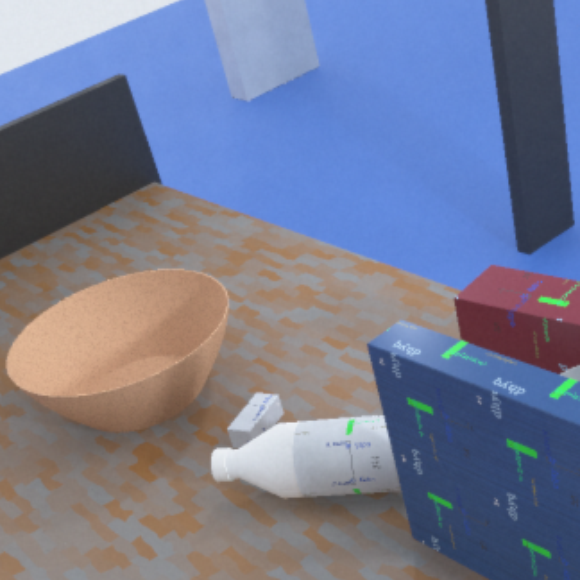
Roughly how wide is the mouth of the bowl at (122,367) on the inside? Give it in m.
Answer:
0.236
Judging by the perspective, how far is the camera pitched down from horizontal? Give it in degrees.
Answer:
28
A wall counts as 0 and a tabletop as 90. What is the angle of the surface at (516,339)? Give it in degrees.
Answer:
0
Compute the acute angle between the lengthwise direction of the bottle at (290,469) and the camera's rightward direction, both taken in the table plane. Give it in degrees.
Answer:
11
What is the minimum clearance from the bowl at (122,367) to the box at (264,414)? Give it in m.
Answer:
0.059
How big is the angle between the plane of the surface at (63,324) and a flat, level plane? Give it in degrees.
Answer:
64
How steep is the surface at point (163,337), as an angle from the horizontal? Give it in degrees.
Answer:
54
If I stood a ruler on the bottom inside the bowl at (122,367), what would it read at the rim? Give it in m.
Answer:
0.083
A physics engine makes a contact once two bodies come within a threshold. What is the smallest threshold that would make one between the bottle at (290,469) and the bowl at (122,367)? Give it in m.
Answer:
0.103
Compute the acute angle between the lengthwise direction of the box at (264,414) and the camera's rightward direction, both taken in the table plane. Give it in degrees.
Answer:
62
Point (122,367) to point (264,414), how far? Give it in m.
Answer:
0.249
